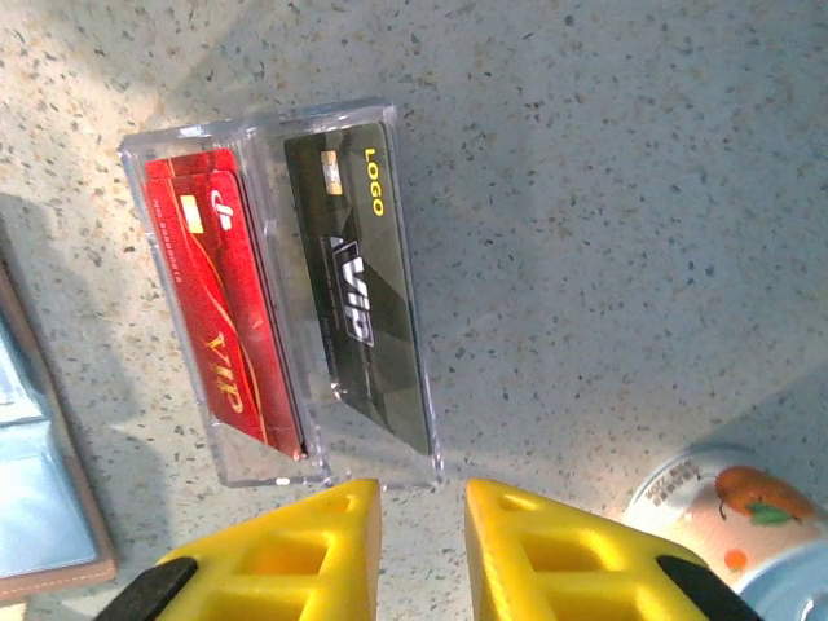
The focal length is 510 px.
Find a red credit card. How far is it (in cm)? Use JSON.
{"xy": [194, 193], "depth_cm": 13.9}
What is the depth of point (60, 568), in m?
0.202
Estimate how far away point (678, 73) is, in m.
0.175
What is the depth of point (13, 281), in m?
0.171
